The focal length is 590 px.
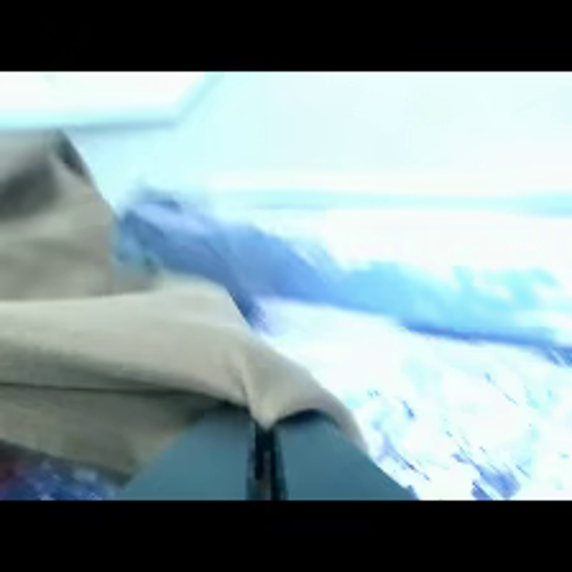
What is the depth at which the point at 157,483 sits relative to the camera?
9.9 centimetres

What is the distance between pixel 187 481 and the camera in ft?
0.328

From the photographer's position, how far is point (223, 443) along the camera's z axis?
0.118m

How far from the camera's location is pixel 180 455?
111 millimetres

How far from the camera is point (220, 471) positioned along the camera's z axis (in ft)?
0.344

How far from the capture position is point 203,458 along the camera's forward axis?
0.361ft

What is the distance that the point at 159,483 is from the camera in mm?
99

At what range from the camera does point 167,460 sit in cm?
10.8

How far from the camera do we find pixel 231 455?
112 millimetres
